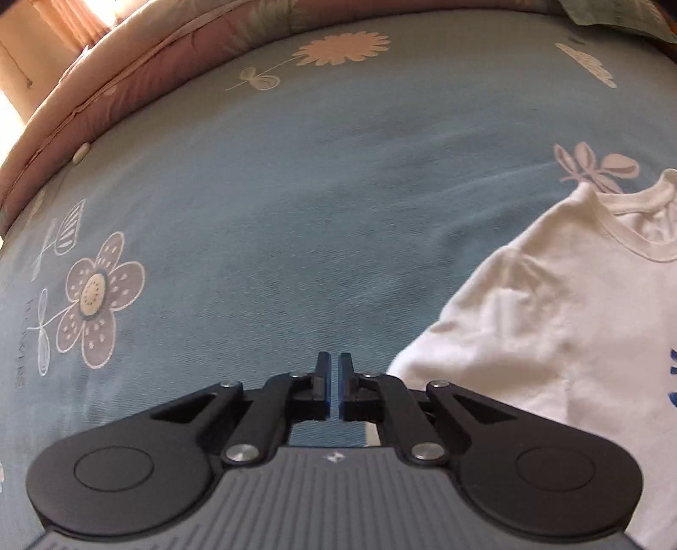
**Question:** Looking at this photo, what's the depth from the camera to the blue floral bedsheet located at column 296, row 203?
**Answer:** About 25.0cm.

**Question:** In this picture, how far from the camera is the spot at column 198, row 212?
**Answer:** About 27.6cm.

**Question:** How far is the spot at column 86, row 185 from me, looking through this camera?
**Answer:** About 39.8cm.

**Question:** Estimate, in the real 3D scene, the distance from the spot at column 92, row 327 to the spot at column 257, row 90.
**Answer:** About 36.0cm.

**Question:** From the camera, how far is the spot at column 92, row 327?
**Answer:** About 25.5cm.

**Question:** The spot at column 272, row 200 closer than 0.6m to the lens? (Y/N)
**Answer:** Y.

